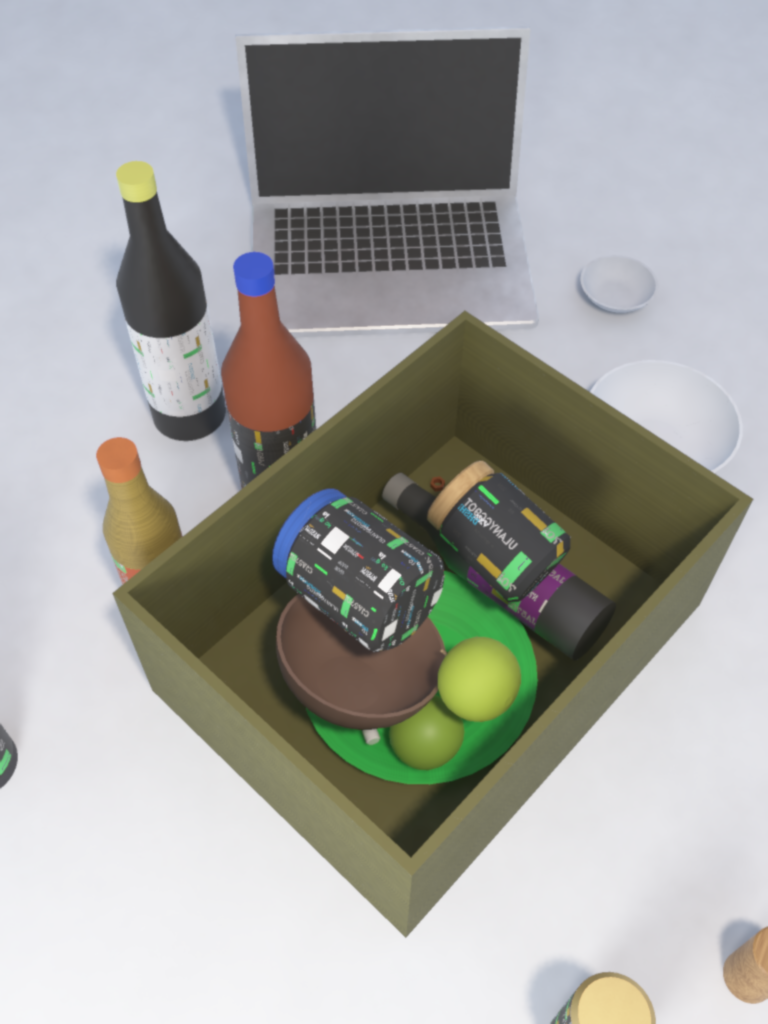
**Question:** Give the depth of the surface at (542, 50) relative to the camera.
**Answer:** 1.472 m

**Question:** please estimate depth for the bottle near (264, 375)
**Answer:** 0.860 m

**Question:** Is the jar near (498, 531) more remote from the camera than the surface at (149, 455)?
**Answer:** No

**Question:** Any idea how far the bottle near (264, 375) is from the jar near (498, 531)?
**Answer:** 0.225 m

**Question:** Depth reading at the surface at (515, 653)?
**Answer:** 0.931 m

**Question:** what is distance of the surface at (6, 266) to the camera
**Answer:** 1.228 m

**Question:** please estimate depth for the surface at (373, 213)
**Answer:** 1.263 m

